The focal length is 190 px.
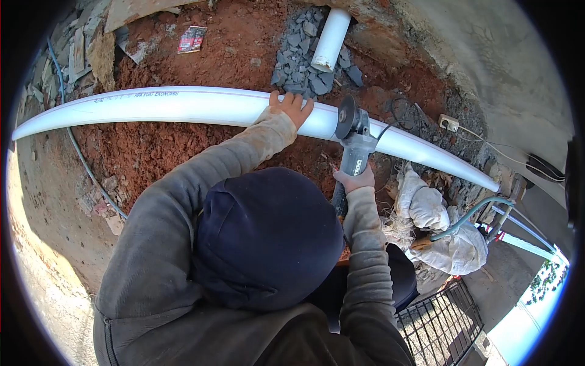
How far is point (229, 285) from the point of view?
0.152 meters

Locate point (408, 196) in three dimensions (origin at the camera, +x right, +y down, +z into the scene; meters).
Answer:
(0.392, 0.044, 0.561)

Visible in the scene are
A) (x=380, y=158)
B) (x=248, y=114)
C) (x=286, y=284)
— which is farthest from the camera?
(x=380, y=158)

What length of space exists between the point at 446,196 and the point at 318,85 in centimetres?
87.4

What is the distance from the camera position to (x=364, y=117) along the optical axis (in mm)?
370

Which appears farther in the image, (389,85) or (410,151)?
(389,85)

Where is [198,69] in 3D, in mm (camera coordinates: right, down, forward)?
(-303, -359, 453)

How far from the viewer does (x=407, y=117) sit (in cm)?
60.4

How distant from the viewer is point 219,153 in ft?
0.883

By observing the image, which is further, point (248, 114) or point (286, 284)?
point (248, 114)

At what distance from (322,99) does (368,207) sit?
0.539 meters

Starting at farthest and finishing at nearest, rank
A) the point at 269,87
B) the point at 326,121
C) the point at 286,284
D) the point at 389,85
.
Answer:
1. the point at 389,85
2. the point at 269,87
3. the point at 326,121
4. the point at 286,284

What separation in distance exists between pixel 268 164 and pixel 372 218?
38.1cm

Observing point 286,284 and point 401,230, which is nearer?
point 286,284

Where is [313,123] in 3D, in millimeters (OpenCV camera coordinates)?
(47, -150, 447)

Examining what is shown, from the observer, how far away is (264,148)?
1.097 feet

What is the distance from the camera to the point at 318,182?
24.04 inches

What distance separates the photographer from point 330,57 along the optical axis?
553 millimetres

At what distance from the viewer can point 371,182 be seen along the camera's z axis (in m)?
0.407

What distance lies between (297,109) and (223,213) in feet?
0.933

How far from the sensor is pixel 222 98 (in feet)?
1.150

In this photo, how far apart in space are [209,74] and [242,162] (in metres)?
0.398

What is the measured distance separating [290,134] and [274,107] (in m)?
0.064
